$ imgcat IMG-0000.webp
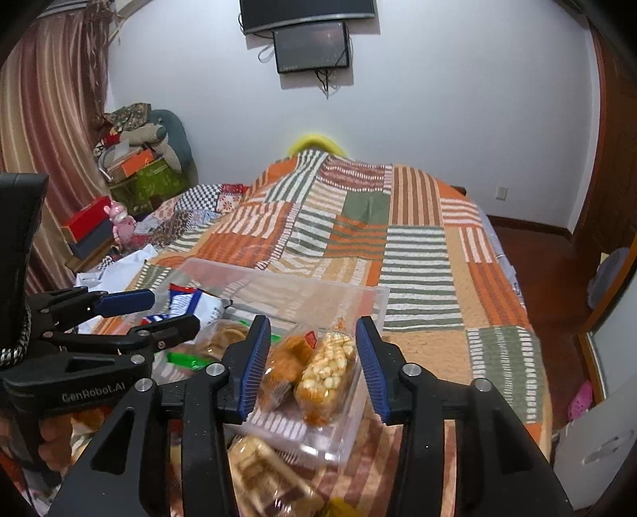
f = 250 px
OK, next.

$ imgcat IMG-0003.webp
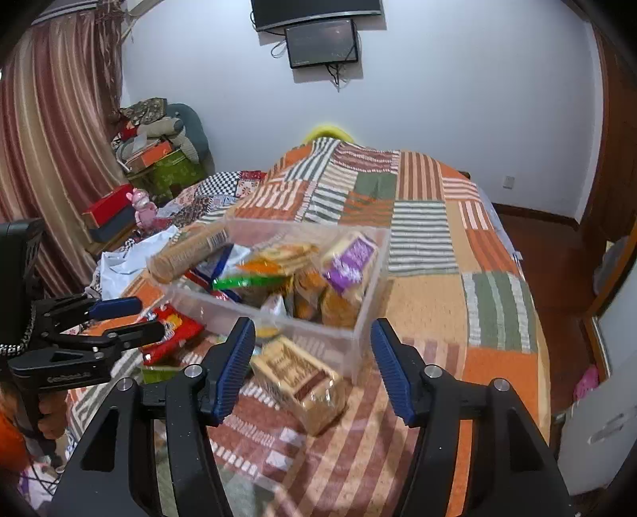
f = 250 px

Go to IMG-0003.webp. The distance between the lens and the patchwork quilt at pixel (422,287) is 0.29 m.
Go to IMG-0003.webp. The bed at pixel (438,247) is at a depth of 0.38 m.
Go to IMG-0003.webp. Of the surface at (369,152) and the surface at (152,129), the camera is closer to the surface at (369,152).
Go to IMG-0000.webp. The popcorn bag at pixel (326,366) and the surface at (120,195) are 1.76 m apart.
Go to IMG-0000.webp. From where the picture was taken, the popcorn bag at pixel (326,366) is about 0.19 m away.
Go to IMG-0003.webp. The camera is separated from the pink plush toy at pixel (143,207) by 0.93 m.
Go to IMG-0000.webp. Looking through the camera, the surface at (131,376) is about 0.08 m away.
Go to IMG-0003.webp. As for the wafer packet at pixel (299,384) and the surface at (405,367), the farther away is the wafer packet at pixel (299,384).
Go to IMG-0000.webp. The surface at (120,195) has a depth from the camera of 1.25 m.
